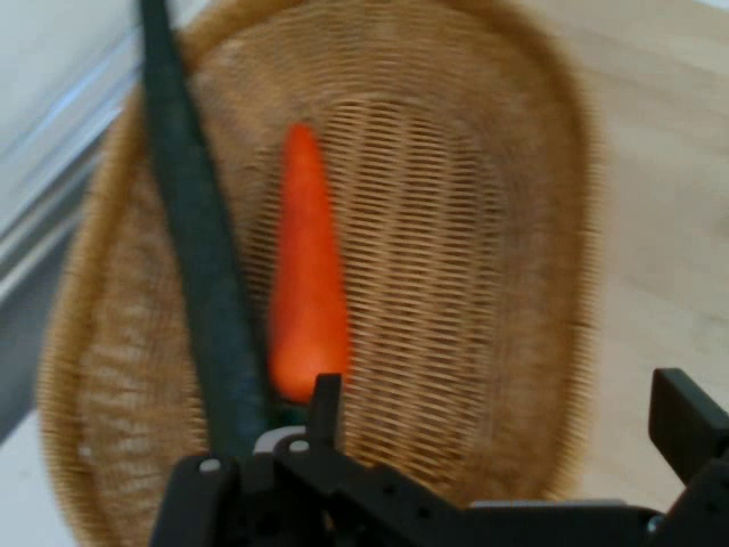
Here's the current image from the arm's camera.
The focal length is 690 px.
distance camera the dark vegetable at pixel (199, 251) -> about 14.1 inches
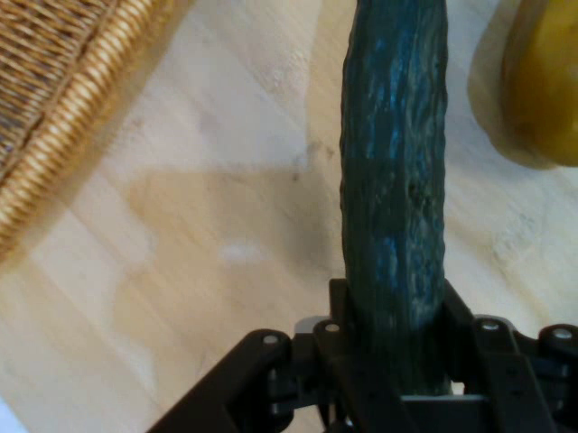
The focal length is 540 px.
distance camera the spot at (36, 327) -> about 8.8 inches
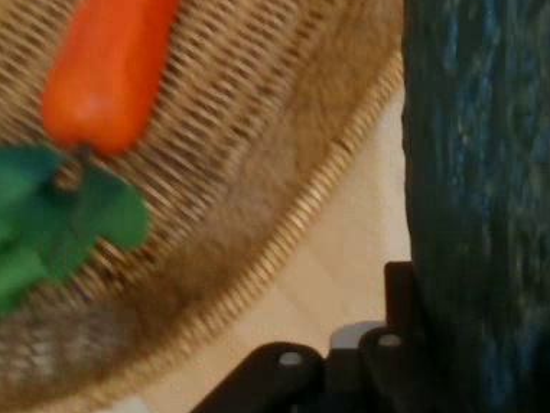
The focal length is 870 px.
distance camera the cucumber at pixel (490, 104) -> about 5.5 inches
